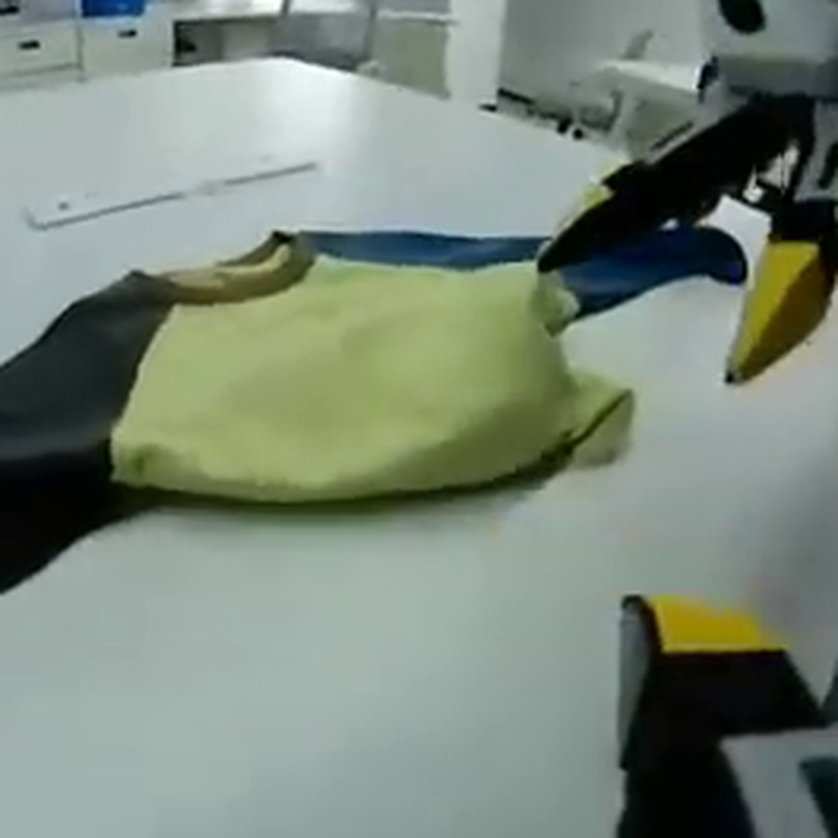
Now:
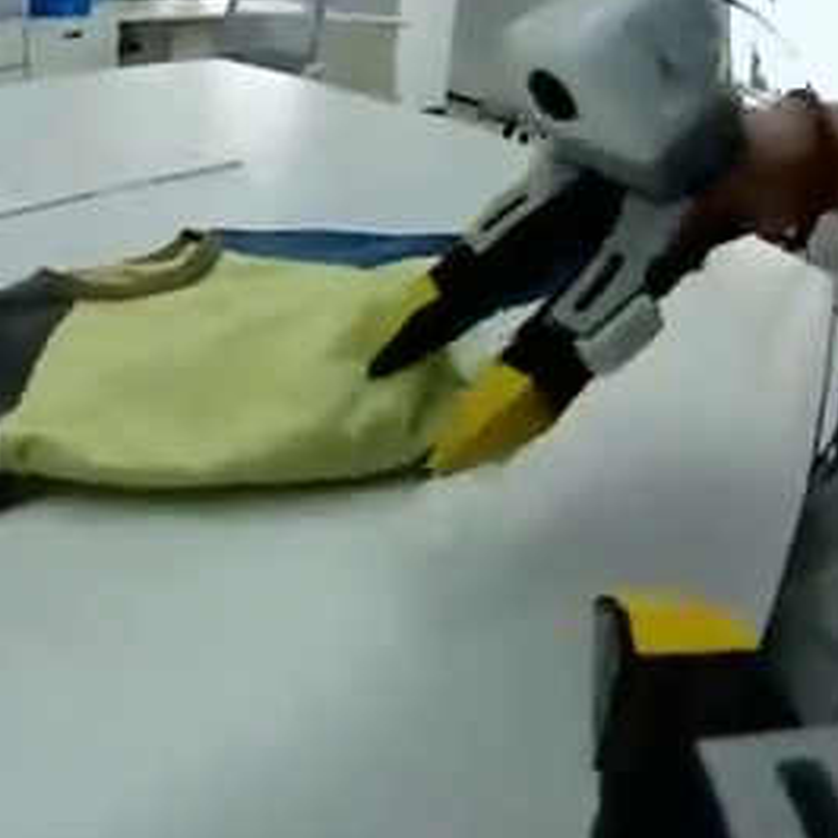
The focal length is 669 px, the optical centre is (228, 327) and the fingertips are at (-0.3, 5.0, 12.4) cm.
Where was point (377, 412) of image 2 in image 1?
[494, 419]
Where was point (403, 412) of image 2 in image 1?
[519, 418]
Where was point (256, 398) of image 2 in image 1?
[372, 406]
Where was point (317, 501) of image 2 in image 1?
[439, 510]
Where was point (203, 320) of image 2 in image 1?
[309, 325]
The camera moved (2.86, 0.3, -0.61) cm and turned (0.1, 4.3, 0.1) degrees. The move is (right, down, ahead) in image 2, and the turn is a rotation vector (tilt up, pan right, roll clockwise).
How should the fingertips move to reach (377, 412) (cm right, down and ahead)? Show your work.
Same point in image 1: (494, 419)
Lens distortion: too large to triangulate
Depth ~ 27.4 cm
Right of the camera ~ 6.3 cm
Down from the camera ~ 3.6 cm
Offset = (right, down, depth) - fingertips = (6.3, 3.6, 27.4) - (-0.3, 5.0, 12.4) = (6.6, -1.4, 15.0) cm
Between the fingers? no
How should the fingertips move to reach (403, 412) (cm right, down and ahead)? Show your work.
Same point in image 1: (519, 418)
Lens distortion: too large to triangulate
Depth ~ 27.4 cm
Right of the camera ~ 7.4 cm
Down from the camera ~ 3.6 cm
Offset = (right, down, depth) - fingertips = (7.4, 3.6, 27.4) - (-0.3, 5.0, 12.4) = (7.7, -1.4, 15.0) cm
Between the fingers? no
